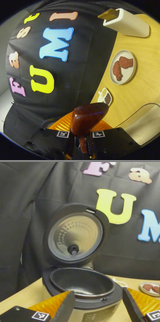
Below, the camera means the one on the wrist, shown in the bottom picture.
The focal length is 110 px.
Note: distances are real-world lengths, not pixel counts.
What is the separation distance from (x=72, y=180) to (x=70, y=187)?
91 millimetres

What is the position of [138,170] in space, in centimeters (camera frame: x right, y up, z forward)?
(57.3, 86.4, 75.3)

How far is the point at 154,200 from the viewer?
758 mm

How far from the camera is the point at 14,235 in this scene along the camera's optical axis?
0.680 metres

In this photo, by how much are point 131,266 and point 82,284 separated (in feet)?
1.955

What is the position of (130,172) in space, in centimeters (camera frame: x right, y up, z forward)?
(48.0, 81.3, 78.5)

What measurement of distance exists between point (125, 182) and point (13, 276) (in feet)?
4.343

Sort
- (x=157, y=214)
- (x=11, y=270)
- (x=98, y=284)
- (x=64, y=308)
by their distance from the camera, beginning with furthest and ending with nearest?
1. (x=157, y=214)
2. (x=11, y=270)
3. (x=98, y=284)
4. (x=64, y=308)

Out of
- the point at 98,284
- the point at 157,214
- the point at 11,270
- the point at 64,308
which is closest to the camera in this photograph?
the point at 64,308

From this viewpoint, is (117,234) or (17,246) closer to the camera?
(17,246)

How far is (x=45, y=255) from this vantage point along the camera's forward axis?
362mm

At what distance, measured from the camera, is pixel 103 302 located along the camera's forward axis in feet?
0.758

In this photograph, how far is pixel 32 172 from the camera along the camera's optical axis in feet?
2.201

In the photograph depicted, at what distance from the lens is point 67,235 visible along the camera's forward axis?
1.261ft

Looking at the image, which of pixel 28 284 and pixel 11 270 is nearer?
pixel 11 270

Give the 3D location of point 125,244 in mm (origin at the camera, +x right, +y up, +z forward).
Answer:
(366, -24, 822)

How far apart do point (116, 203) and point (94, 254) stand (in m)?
0.618

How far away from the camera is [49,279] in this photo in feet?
0.994

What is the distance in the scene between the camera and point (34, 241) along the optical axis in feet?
2.738

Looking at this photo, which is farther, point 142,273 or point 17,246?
point 142,273

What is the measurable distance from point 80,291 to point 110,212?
70.8 cm

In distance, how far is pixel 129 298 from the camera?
10.5cm

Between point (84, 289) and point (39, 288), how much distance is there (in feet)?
0.696
